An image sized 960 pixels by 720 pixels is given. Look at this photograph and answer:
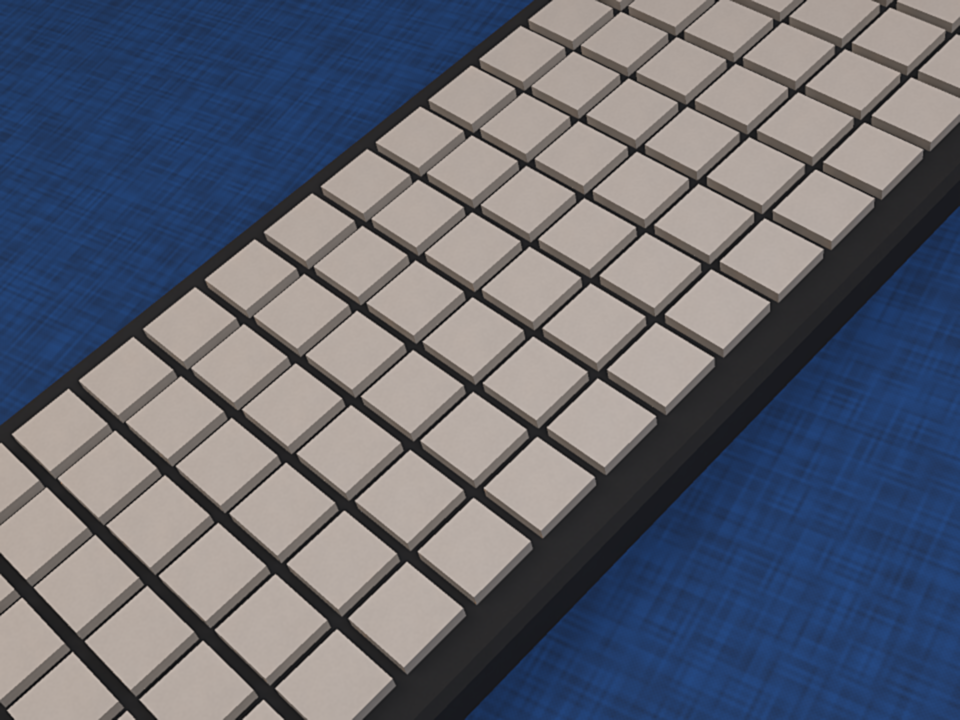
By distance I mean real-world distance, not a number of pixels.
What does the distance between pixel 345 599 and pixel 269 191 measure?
5.52 inches

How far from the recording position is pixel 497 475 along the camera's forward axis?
28.3 centimetres

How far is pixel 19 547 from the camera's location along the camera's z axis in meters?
0.292

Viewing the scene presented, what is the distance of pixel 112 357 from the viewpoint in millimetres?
321

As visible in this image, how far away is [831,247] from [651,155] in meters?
0.052

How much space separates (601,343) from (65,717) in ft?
0.434

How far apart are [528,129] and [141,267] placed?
0.353 ft

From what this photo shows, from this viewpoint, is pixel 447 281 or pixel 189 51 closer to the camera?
pixel 447 281

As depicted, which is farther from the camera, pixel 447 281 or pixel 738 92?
pixel 738 92

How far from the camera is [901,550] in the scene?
27.6 cm

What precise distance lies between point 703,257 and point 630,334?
0.027 metres

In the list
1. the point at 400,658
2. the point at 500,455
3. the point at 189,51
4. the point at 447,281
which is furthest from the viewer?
the point at 189,51

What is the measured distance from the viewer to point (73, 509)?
0.300 metres

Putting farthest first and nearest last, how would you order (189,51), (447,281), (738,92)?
(189,51)
(738,92)
(447,281)

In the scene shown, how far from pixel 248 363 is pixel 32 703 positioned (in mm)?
87

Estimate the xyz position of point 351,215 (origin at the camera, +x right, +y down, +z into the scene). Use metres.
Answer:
(-0.032, -0.036, 0.341)

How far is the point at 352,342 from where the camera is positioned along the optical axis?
0.312 meters

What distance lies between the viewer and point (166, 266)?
1.186 feet

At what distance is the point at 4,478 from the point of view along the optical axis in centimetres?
30.5

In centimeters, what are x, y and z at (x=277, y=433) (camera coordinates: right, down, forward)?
(-4.4, 1.6, 29.9)

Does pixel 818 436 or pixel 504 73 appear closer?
pixel 818 436

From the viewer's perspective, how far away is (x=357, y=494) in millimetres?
290

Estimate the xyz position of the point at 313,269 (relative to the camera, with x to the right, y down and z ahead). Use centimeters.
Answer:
(-4.0, -2.2, 33.2)
